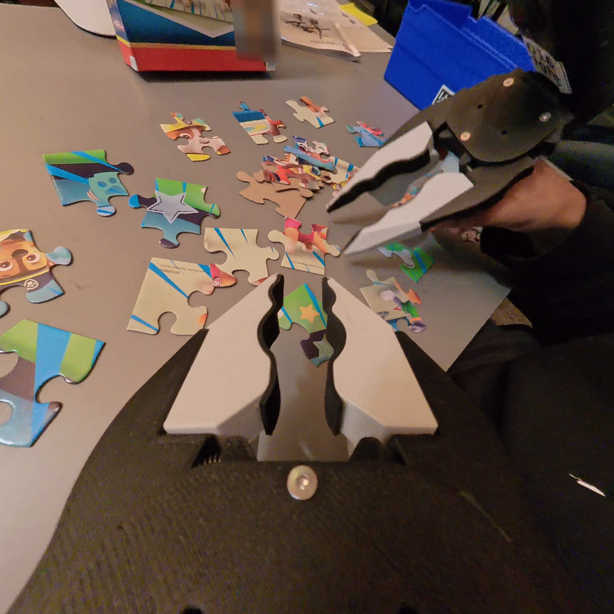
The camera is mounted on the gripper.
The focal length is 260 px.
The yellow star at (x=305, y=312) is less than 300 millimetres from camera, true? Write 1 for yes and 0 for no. 1
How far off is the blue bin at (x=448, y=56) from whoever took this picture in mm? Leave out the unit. 391
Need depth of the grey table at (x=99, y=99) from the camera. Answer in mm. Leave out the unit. 253
